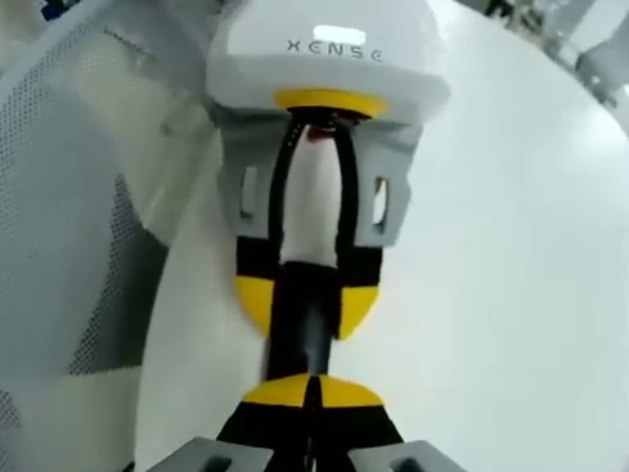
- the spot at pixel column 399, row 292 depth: 0.189m
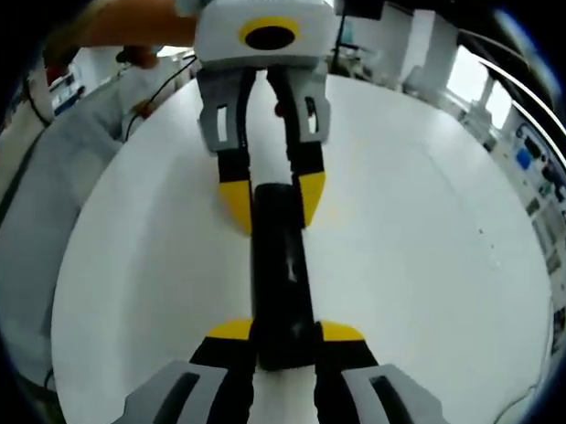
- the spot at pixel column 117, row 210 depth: 0.173m
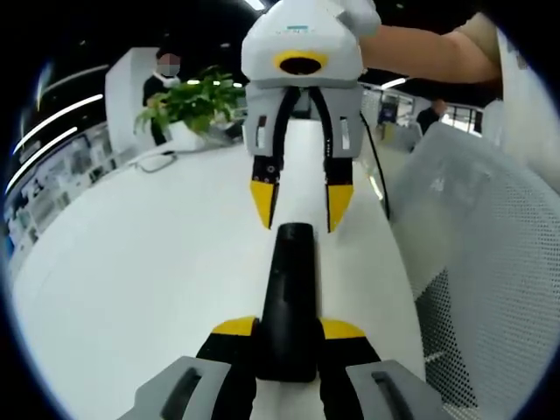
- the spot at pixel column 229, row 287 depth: 0.153m
